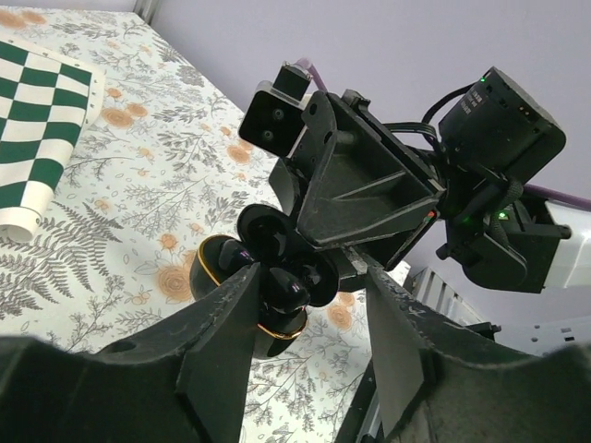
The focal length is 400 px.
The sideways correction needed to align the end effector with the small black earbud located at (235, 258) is 2.9 centimetres left.
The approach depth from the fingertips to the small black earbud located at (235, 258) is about 0.6 centimetres.
